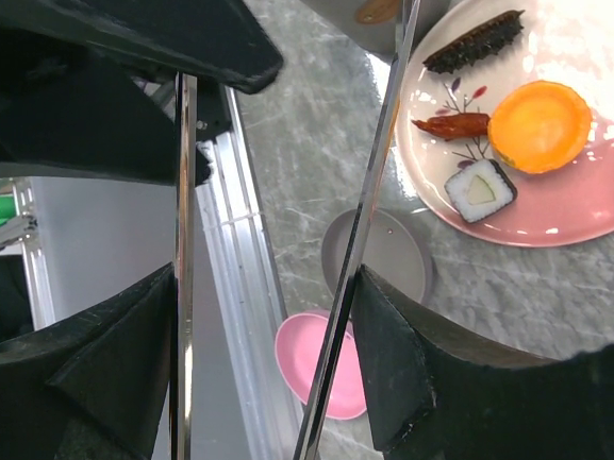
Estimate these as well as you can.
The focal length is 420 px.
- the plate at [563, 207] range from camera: 309 millimeters
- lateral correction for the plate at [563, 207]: right
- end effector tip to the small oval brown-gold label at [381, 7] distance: 244 millimeters
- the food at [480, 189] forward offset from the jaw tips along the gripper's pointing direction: 143 millimeters
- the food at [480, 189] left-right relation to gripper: right
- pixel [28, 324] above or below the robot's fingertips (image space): below
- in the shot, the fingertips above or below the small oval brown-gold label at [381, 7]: below
